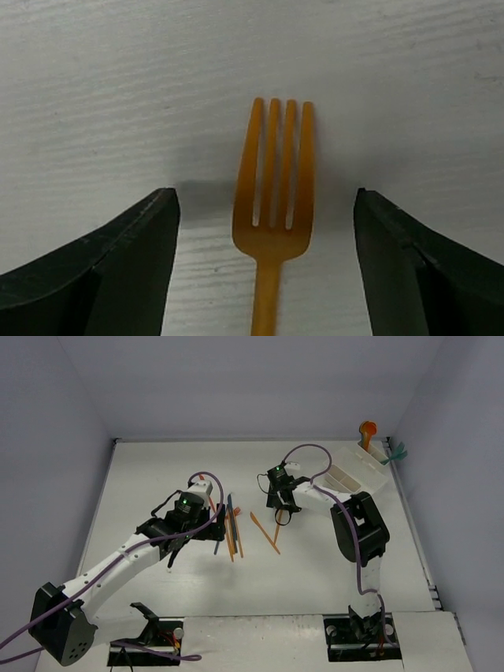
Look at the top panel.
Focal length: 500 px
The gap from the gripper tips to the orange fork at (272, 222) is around 0.3 in.
